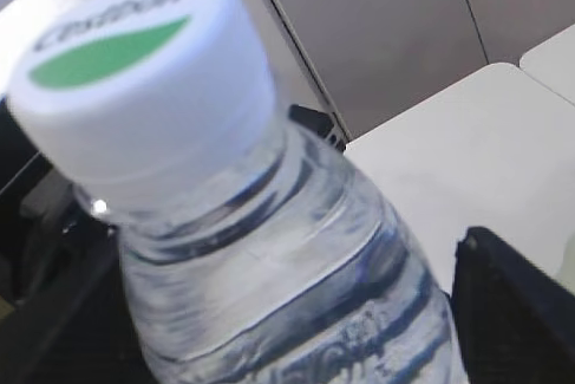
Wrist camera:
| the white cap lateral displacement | Left by 2.1 cm. |
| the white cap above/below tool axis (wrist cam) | Up by 4.4 cm. |
